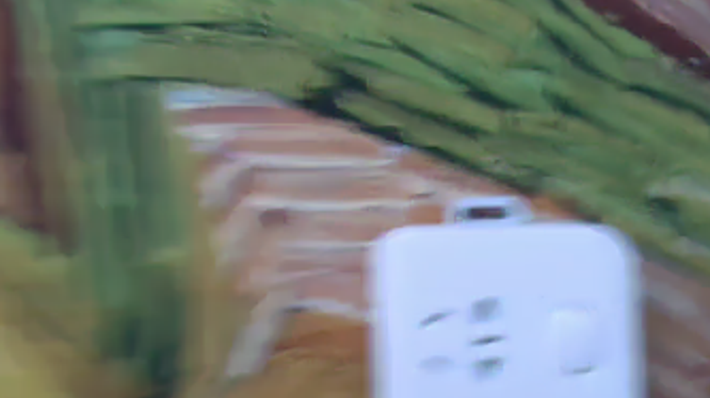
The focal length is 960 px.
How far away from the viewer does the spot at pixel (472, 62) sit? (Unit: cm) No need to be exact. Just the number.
29

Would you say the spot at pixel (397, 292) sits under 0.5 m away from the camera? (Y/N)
Y.

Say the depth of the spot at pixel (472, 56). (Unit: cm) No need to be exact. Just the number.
29

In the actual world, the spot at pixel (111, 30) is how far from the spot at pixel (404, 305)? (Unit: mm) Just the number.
120

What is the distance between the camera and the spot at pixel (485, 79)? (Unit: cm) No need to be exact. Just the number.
29

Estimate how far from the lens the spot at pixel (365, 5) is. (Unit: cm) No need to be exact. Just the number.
28

